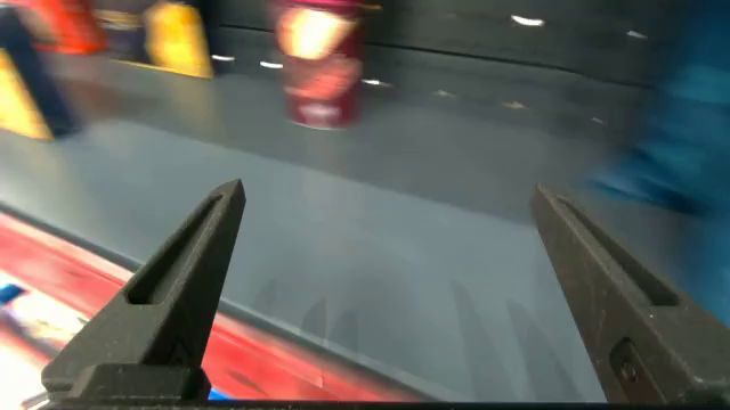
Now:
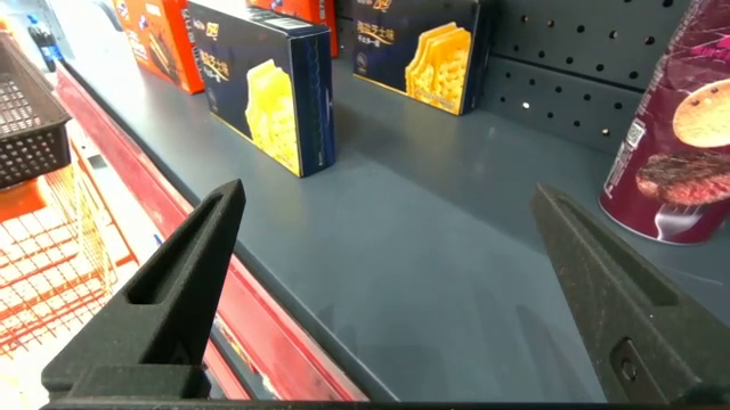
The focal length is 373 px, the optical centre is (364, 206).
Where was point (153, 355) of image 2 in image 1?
on the gripper
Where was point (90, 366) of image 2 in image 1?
on the gripper
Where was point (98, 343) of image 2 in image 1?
on the gripper
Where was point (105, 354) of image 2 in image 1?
on the gripper
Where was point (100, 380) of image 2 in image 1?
on the gripper
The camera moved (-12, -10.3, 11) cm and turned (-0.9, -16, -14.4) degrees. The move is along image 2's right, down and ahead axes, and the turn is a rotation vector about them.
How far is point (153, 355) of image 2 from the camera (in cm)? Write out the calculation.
Same point in image 1: it moves with the camera, so can't triangulate
Depth by eye ≈ 6.6 cm
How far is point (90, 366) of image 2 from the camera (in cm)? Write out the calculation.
Same point in image 1: it moves with the camera, so can't triangulate
Depth by eye ≈ 6.2 cm
